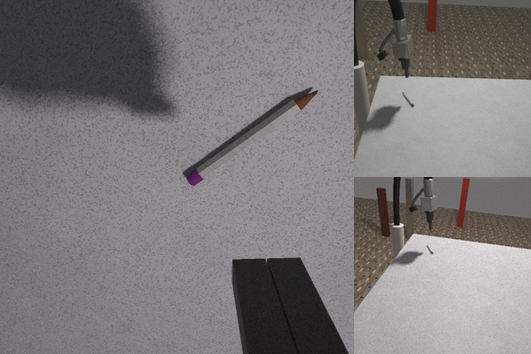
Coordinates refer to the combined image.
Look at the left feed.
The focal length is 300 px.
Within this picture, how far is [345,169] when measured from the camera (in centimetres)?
22.1

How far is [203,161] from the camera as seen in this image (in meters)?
0.232

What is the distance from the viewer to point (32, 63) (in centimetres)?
21.2

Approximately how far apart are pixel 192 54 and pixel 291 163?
0.351ft

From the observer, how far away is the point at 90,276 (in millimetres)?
311

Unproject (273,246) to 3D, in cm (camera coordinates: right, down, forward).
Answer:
(8.6, 6.2, 26.5)

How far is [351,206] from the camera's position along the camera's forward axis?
236 millimetres

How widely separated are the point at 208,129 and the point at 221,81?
0.035 metres

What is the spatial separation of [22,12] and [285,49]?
0.166m

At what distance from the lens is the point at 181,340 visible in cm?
34.7

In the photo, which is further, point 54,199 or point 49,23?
point 54,199

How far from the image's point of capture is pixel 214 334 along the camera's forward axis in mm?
335

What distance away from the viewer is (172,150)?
23.1 cm

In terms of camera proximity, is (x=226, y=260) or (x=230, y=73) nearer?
(x=230, y=73)

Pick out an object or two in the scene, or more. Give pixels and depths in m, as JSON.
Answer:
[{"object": "pencil", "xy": [249, 138], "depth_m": 0.209}]

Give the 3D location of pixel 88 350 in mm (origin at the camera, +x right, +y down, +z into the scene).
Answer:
(-106, 209, 375)

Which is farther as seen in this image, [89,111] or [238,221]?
[238,221]

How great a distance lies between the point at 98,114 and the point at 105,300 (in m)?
0.204
